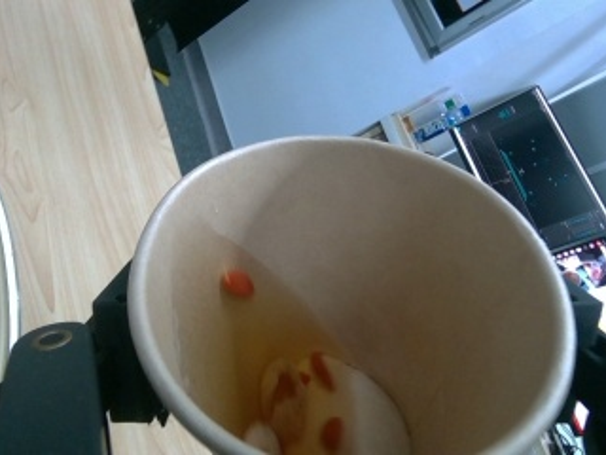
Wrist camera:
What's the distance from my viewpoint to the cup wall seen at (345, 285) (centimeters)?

Approximately 12.2 cm.

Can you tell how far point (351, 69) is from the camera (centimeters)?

Point (351, 69) sits about 148.7 cm away.

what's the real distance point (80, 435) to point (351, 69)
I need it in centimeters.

Around 157.0 cm, point to point.

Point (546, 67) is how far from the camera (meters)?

It's 1.478 m away.

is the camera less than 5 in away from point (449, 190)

yes

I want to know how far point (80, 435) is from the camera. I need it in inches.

Somewhere near 1.9 in.

